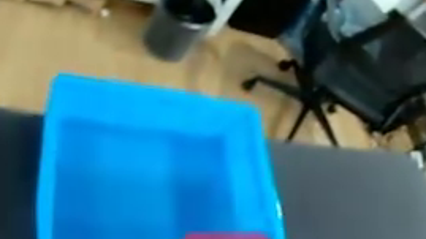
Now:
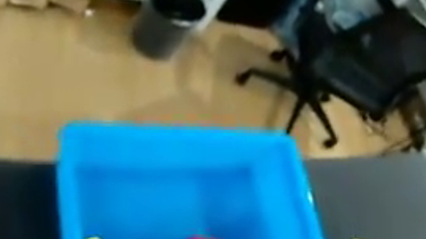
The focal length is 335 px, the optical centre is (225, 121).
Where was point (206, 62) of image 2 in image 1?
[215, 67]
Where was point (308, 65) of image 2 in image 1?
[310, 72]
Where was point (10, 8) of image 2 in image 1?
[30, 3]
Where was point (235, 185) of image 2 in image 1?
[206, 157]
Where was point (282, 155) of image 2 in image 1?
[248, 128]
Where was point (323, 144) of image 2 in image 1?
hidden
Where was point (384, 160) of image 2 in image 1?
[365, 155]
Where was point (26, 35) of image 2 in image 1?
[43, 30]
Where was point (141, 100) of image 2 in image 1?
hidden
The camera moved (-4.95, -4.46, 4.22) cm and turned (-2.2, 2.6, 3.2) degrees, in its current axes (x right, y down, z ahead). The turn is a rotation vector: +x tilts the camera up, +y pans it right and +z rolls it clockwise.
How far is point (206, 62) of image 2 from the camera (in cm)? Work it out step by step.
In image 1: (215, 67)
Lens distortion: small
With the camera's turn undone = (215, 67) rotated by (2.2, -2.6, -3.2) degrees = (196, 55)
Disparity in x = 196 - 206 = -10 px
Pixels from centre = 196 - 225 = -29 px
Depth = (focal length * move right - pixels from centre * move ahead) / disparity = (335 * (-4.95) - (-29) * 4.22) / (-10) = (-1658.25 - (-122.38)) / (-10) = -1535.87 / (-10) = 153.6 cm
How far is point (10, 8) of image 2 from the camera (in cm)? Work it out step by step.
In image 1: (30, 3)
Lens distortion: too large to triangulate
Estimated depth: about 111.4 cm
